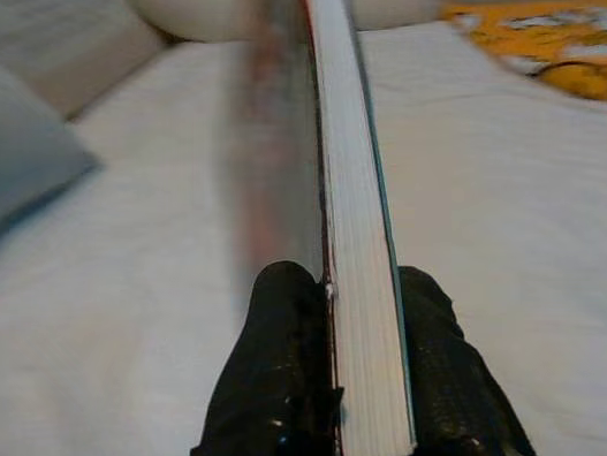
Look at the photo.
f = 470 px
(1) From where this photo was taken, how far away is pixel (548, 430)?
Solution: 24.1 centimeters
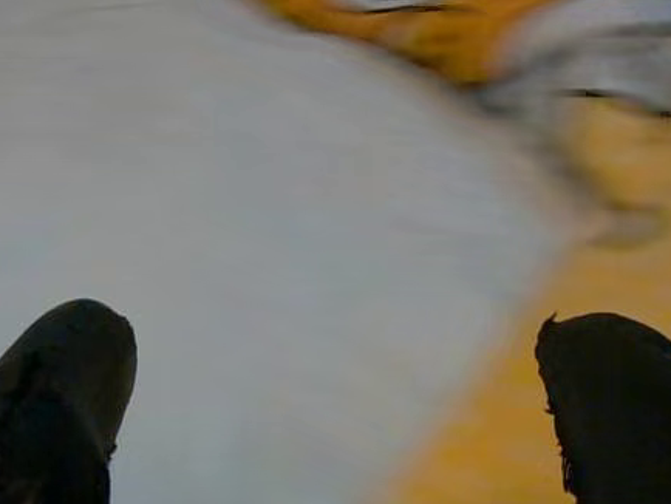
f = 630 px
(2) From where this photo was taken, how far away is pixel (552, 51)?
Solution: 39.5 centimeters
